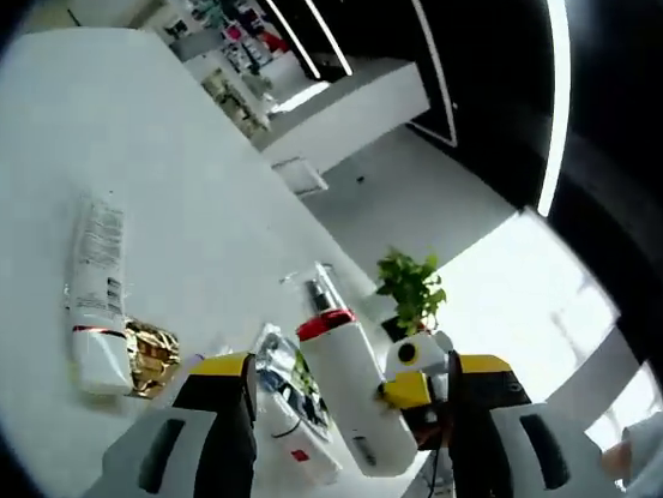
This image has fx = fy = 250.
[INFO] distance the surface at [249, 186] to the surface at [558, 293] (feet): 9.0
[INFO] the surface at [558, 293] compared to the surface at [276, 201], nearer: surface at [276, 201]
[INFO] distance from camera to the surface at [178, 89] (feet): 1.6
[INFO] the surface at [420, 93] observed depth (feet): 7.8
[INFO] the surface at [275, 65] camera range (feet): 13.5
